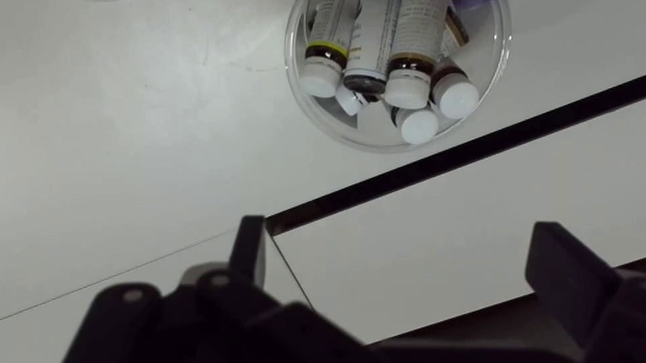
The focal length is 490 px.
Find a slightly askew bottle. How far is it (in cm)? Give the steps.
Location: (327, 50)
Edges: (313, 21), (351, 30)
Size in the image = sqrt((351 - 313)^2 + (30 - 21)^2) = 39 px
Physical size: about 2.1 cm
Depth = focal length * physical size / size in the image = 490 * 2.1 / 39 = 26.4 cm
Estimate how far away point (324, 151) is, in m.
0.373
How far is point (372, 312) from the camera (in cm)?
46.1
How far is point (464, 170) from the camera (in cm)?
38.5
